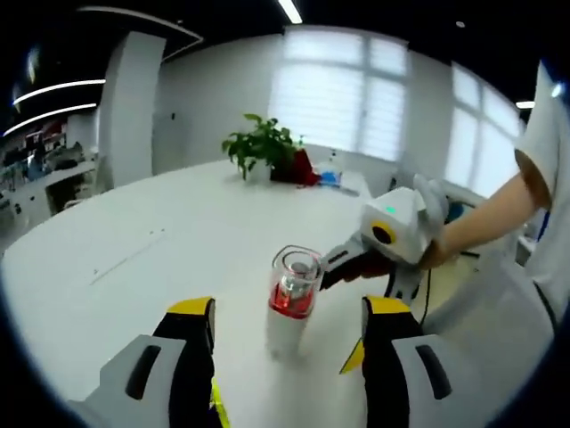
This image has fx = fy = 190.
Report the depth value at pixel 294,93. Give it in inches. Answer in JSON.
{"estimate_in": 81.8}
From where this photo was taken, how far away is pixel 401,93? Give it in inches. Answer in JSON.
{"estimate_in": 67.7}
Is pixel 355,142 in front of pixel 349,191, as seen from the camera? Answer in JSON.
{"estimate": false}
